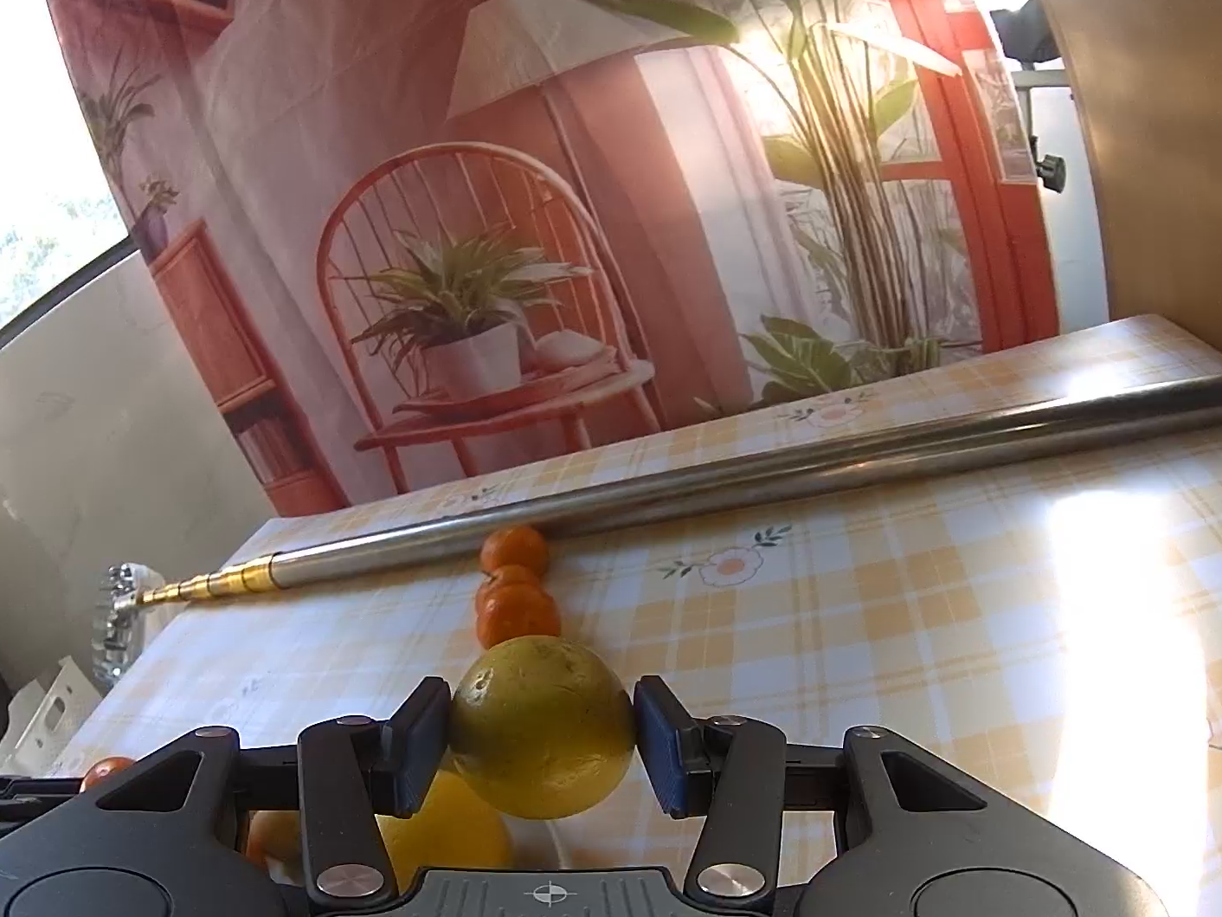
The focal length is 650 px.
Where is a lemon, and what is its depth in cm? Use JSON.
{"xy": [540, 726], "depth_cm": 12.9}
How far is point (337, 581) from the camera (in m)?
0.471
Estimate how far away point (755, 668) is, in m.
0.249
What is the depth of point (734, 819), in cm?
6.8
